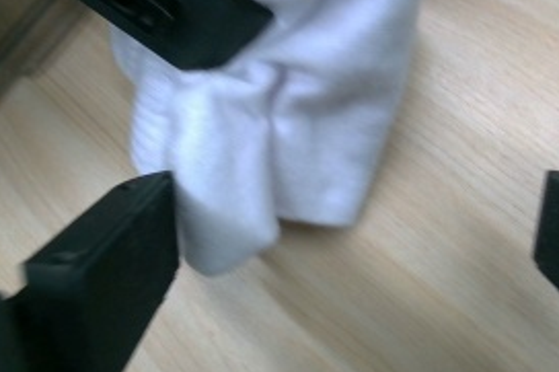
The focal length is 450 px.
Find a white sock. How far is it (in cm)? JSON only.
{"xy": [266, 128], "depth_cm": 10.8}
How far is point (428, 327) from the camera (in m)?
0.115
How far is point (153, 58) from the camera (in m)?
0.115
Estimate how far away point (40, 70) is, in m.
0.162
